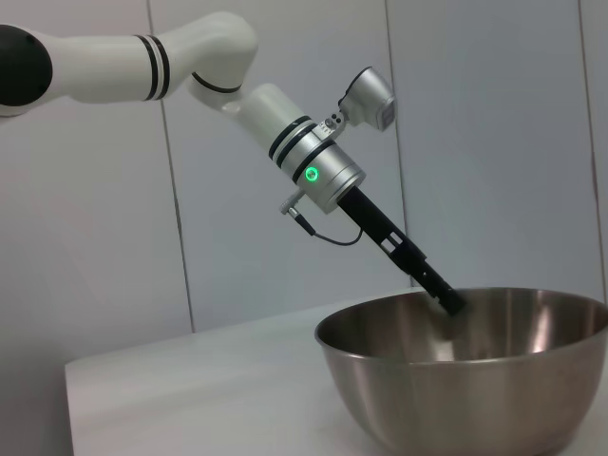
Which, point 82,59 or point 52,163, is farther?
point 52,163

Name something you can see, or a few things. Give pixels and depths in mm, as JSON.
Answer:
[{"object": "bowl", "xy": [470, 375], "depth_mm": 352}]

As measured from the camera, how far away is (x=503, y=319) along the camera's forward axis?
1.618 ft

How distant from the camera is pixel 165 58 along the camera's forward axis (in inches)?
19.78

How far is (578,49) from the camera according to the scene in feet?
2.168

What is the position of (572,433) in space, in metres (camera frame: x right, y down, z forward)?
(0.176, 0.137, 0.390)

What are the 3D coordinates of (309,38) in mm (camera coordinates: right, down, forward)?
(-2, -301, 912)

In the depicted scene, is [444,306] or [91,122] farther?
[91,122]

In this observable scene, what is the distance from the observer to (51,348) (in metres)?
0.794

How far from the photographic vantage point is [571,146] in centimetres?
69.0

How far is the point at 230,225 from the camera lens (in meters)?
0.879

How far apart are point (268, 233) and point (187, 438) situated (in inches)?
17.52

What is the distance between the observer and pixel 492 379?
35.1 cm

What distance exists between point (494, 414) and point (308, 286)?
0.589 m

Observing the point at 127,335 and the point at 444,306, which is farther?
the point at 127,335

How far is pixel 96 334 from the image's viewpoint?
0.815 meters

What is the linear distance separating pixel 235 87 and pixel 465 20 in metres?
0.411

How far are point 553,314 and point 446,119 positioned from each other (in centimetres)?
47.7
